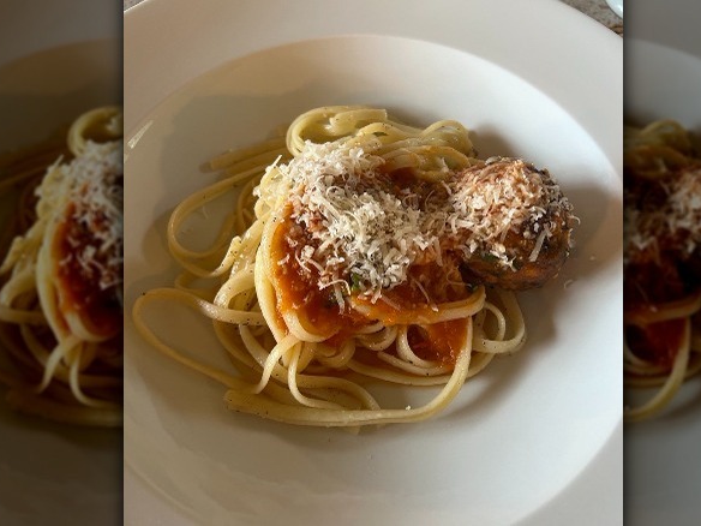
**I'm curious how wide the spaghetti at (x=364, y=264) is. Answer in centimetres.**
18.3

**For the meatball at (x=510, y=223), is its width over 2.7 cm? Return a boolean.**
True

